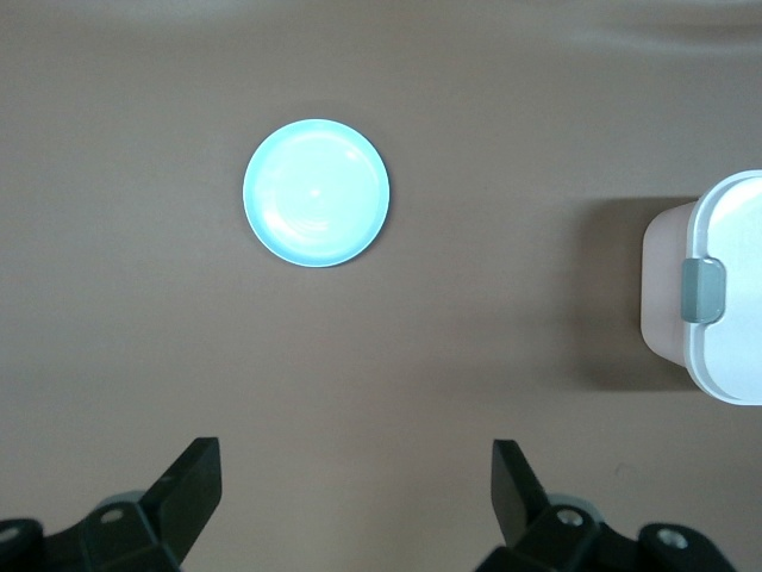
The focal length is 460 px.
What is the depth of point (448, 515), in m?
0.629
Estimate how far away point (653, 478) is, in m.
0.627
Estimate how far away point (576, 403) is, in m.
0.620
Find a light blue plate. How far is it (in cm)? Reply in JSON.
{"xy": [316, 181], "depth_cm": 59.8}
